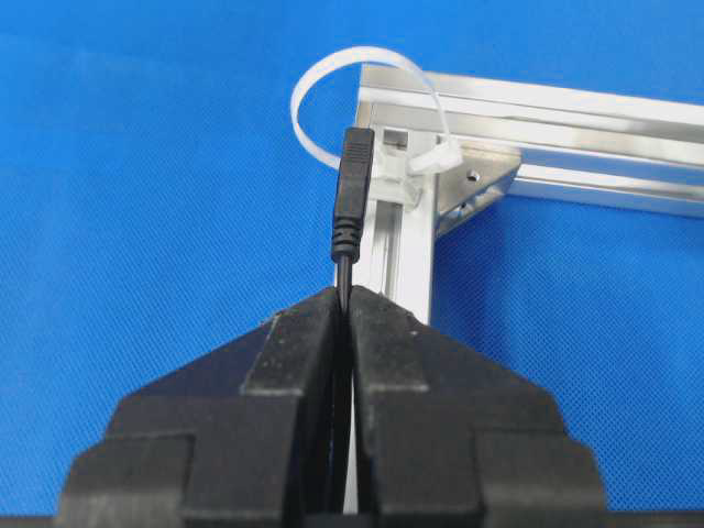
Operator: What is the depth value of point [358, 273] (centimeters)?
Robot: The depth is 20.4 centimeters.
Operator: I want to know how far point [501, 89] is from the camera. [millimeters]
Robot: The camera is 226 millimeters from point [501, 89].
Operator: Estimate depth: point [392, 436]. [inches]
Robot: It's roughly 3.3 inches from the lens.
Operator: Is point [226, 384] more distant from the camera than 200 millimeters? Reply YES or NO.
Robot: NO
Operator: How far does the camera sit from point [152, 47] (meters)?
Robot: Roughly 0.274 meters.
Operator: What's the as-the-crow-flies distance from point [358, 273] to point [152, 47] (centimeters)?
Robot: It's about 13.5 centimeters.
